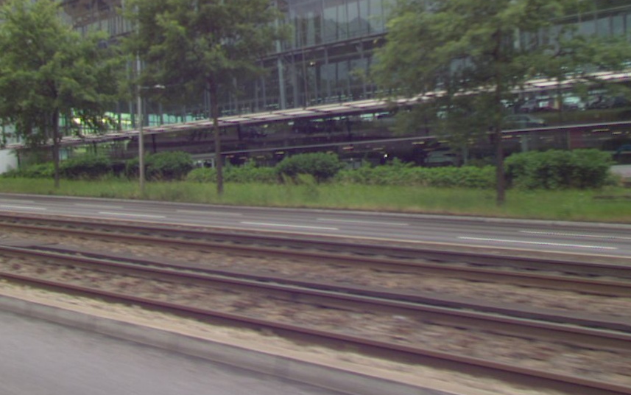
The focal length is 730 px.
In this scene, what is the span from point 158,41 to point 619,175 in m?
19.3

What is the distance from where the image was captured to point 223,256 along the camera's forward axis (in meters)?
11.3

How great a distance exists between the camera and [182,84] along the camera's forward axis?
32.0 meters

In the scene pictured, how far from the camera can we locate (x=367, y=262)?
33.0 feet

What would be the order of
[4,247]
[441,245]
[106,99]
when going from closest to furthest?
[4,247], [441,245], [106,99]

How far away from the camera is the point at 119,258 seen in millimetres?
11298

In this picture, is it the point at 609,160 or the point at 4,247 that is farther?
the point at 609,160

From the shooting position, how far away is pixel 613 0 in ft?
114

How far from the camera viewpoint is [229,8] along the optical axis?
27.4 meters

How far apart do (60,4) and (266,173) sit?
1523 centimetres

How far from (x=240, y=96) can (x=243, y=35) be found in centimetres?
245

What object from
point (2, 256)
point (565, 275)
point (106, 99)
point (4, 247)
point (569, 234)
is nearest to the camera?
point (565, 275)

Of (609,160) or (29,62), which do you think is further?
(29,62)

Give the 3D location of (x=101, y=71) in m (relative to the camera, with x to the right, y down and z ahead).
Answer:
(-11.84, -6.76, 39.27)

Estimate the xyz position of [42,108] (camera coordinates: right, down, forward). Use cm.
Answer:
(-1327, -416, 3439)

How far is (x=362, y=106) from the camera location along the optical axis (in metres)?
39.6

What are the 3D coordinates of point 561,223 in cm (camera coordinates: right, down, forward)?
(660, 66, 2069)

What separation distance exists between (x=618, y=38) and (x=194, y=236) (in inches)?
606

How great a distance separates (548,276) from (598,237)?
737 cm

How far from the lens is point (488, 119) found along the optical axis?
2216 cm

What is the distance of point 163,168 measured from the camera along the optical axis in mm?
40502

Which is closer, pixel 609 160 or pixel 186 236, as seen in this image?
pixel 186 236

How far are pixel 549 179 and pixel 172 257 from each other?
20.6 m
